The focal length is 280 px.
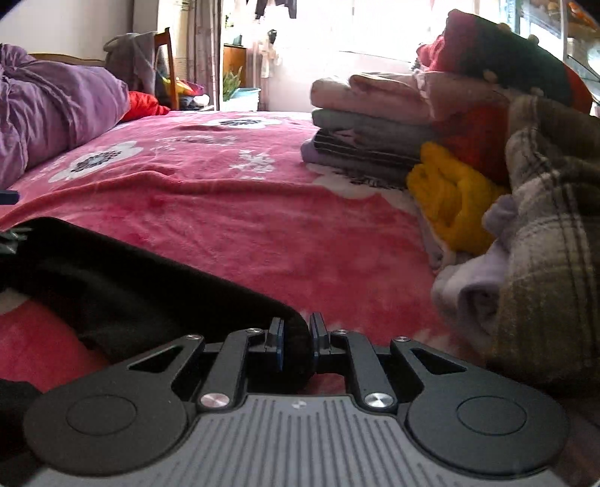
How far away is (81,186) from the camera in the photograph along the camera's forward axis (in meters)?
0.336

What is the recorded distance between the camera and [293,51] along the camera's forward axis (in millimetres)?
2618

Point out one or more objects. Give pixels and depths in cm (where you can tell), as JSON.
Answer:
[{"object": "yellow garment", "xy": [450, 195], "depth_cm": 20.6}, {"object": "plaid garment", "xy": [548, 232]}, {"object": "black garment", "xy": [124, 285], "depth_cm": 16.5}, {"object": "pink floral blanket", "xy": [233, 210], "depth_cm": 29.3}, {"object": "purple duvet", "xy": [49, 109]}]

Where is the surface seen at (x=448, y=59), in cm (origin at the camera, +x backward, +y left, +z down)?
(-17.1, -13.2, -16.8)

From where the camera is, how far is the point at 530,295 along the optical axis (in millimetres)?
61

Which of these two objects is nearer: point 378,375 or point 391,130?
point 378,375

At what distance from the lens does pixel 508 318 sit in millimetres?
71

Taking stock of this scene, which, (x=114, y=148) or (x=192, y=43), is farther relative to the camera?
(x=192, y=43)

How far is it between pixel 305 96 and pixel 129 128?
2668 mm

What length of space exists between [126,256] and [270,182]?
202mm

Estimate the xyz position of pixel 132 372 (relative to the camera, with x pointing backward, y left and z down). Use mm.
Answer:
(-61, 43, 32)

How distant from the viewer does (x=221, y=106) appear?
6.768 feet

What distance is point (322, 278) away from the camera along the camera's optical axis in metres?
0.217

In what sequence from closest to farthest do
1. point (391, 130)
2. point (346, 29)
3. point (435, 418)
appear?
point (435, 418) → point (391, 130) → point (346, 29)

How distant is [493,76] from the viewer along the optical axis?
156 mm

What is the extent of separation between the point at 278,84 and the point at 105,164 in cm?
304.7

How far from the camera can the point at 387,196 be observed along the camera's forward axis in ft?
1.116

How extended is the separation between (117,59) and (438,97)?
1589 mm
